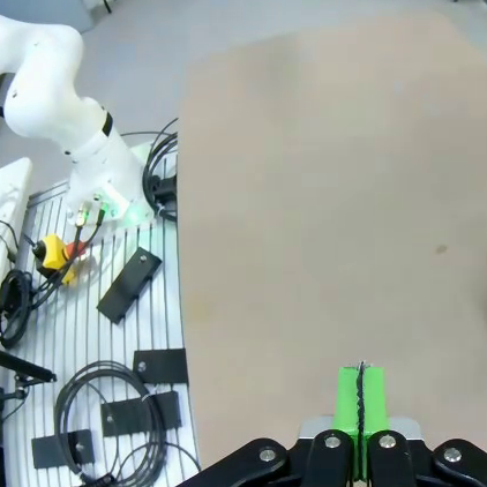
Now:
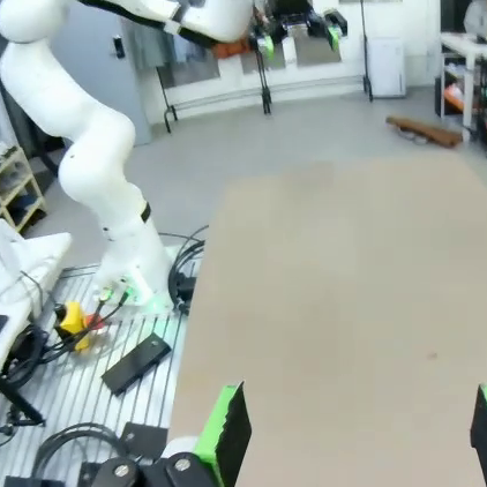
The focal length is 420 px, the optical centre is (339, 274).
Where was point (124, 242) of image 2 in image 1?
[89, 161]
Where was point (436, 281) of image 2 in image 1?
[436, 163]
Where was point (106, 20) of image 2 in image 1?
out of view
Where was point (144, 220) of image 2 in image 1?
[107, 134]
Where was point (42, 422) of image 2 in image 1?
[51, 378]
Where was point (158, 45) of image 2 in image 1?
out of view
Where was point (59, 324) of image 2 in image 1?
[41, 264]
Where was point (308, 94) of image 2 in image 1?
out of view
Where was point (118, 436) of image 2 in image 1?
[129, 368]
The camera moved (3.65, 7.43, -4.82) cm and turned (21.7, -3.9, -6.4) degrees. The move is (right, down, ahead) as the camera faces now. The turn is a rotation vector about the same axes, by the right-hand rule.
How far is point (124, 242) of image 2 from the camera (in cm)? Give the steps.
Same point in image 1: (89, 161)
Lens distortion: too large to triangulate
Estimated depth ≈ 79.0 cm
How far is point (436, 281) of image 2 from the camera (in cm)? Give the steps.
Same point in image 1: (436, 163)
Lens distortion: too large to triangulate
Estimated depth ≈ 65.5 cm
